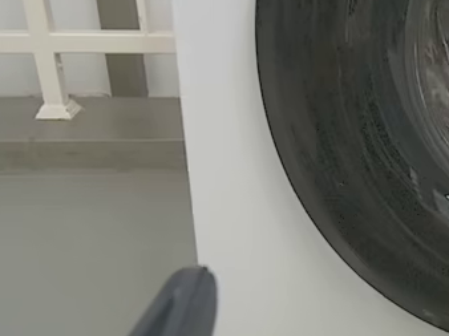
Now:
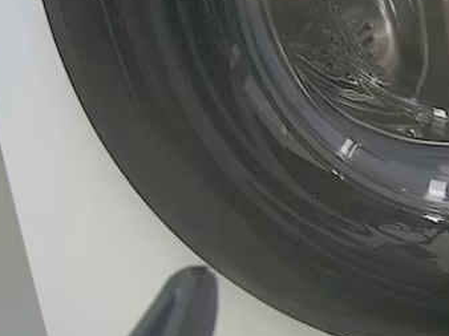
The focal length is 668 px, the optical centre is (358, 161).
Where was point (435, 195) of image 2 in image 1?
out of view
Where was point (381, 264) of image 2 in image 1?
out of view
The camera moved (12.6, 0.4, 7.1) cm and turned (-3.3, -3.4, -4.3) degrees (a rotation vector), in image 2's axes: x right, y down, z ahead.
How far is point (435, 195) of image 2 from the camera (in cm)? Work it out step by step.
Match in image 1: out of view, so can't triangulate
Estimated depth ≈ 43.2 cm
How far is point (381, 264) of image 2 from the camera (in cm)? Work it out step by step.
Match in image 1: out of view, so can't triangulate
Estimated depth ≈ 40.2 cm
